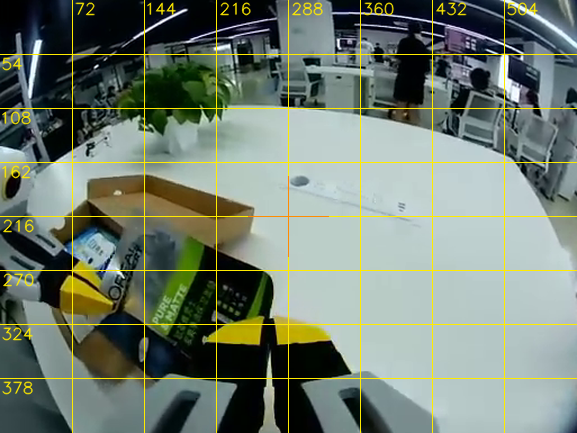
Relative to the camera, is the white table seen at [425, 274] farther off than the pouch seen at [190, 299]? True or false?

True.

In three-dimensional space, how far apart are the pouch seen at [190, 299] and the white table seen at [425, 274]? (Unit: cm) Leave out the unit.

30.2

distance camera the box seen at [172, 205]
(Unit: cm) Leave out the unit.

41.6

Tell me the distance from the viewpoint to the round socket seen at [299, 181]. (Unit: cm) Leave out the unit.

49.3

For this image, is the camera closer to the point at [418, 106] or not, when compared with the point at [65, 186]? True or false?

False.

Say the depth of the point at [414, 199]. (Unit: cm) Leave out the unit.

42.6

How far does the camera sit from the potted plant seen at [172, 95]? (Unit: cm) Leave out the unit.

54.1

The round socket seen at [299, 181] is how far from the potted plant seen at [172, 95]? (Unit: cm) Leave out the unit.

43.7

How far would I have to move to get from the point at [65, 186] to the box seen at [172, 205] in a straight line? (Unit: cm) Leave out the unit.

69.2

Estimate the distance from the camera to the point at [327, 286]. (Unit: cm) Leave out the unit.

29.4

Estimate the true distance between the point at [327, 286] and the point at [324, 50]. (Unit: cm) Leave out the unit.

566.8

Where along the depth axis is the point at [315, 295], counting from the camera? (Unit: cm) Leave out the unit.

28.5

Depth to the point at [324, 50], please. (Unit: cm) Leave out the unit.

437.1

